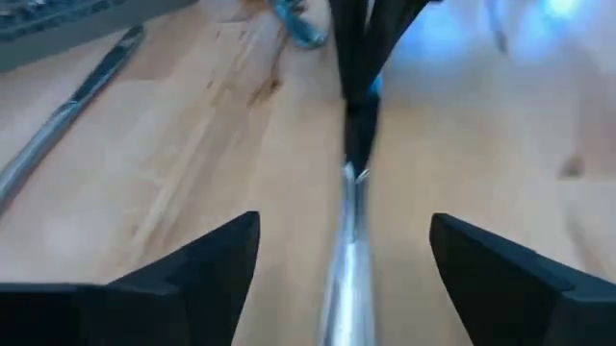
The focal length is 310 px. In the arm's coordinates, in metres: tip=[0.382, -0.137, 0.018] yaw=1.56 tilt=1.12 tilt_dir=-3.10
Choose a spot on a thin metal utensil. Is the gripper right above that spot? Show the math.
Thin metal utensil: at (15, 173)
Going straight down, the gripper lands at: (342, 257)
Error right in the picture ≈ -0.185 m
Error up in the picture ≈ 0.064 m
Picture right, in the arm's axes = (cos(yaw), sin(yaw)) = (cos(1.56), sin(1.56)) = (0.011, 1.000)
Picture up, in the arm's axes = (-sin(yaw), cos(yaw)) = (-1.000, 0.011)
Move = error right × picture right + error up × picture up = -0.185 × (0.011, 1.000) + 0.064 × (-1.000, 0.011) = (-0.066, -0.184) m
Target = tip + move = (0.382, -0.137) + (-0.066, -0.184) = (0.316, -0.321) m
Distance to move = √((-0.066)² + (-0.184)²) = 0.195 m
Lined up (within 0.02 m)? 0.195 ≥ 0.02, so no
